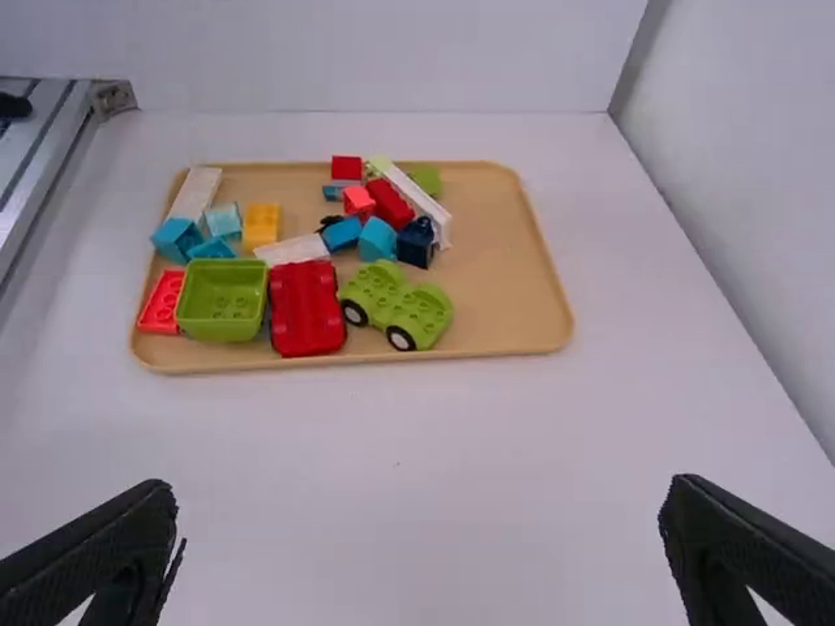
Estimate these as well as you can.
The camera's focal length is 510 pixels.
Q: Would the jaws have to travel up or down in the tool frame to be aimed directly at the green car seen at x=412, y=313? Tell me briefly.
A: Go down.
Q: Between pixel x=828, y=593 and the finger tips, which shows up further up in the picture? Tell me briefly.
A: In the picture, the finger tips appear further up.
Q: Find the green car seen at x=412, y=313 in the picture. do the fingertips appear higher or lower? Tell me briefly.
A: The fingertips are lower in the picture.
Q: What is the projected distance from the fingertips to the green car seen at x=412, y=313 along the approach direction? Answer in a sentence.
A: Depth-wise, along the approach, the green car seen at x=412, y=313 lies in front of the fingers by 324 mm.
